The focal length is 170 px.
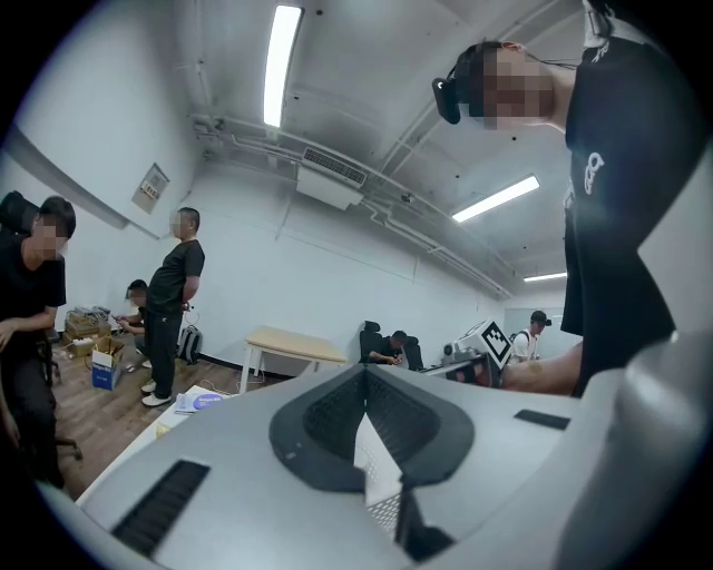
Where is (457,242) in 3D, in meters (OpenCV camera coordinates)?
(2.338, -1.012, 3.692)

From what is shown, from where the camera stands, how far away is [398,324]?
122.24 inches

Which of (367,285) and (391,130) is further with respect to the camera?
(367,285)

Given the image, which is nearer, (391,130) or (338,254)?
(391,130)

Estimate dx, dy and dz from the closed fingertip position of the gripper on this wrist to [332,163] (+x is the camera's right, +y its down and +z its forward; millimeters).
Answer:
(-374, -1639, 1807)

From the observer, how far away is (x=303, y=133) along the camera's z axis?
1.932 metres

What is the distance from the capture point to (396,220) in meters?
2.608

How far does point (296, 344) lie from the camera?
68.49 inches

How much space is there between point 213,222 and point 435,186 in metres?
3.736

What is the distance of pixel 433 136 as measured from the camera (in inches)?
69.50

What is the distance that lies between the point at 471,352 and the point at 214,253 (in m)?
2.956

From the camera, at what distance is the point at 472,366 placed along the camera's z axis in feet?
0.622

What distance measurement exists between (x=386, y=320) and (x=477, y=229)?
3064 millimetres

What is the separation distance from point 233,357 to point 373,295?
8.013ft

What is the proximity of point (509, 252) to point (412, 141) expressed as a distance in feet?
13.597

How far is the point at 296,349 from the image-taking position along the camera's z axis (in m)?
1.538

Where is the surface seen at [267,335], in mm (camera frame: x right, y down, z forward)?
(-1022, 574, 1683)

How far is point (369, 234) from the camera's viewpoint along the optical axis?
120.66 inches

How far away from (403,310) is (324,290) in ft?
5.129

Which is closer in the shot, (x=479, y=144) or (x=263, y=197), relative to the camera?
(x=479, y=144)

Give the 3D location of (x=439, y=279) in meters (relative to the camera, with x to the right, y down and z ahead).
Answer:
(1.823, -0.090, 3.685)

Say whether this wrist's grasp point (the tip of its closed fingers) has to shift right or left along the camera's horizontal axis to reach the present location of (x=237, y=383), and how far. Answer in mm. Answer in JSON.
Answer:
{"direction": "left", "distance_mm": 1521}

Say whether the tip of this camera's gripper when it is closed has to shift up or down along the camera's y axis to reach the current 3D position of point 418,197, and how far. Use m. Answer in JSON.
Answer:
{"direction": "up", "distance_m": 1.262}

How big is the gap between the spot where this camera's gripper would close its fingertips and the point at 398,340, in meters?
2.349

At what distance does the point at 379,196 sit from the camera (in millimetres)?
2533
